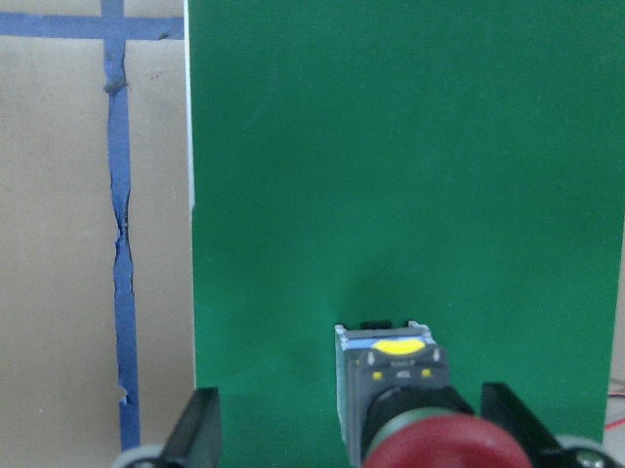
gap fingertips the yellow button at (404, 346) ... 3.6 cm.
